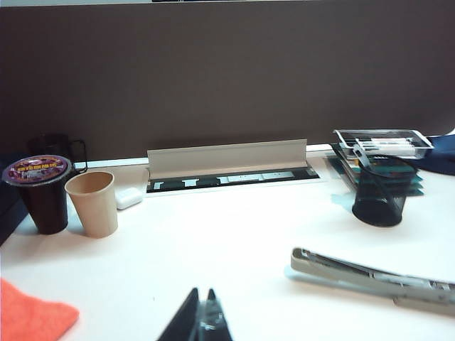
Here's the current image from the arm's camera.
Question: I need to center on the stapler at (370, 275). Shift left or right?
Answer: Right.

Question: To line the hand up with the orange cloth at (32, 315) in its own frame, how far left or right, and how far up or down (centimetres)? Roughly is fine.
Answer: Move the gripper 23 centimetres to the left and 26 centimetres down.

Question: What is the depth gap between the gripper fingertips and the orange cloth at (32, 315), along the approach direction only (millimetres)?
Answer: I'd say 185 millimetres.

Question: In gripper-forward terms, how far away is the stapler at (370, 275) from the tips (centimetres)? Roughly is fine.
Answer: Around 23 centimetres to go.

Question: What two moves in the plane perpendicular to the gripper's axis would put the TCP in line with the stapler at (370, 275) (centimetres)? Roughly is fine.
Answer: Aligning the claw with the stapler at (370, 275) in the end effector's frame takes 18 centimetres to the right and 24 centimetres down.

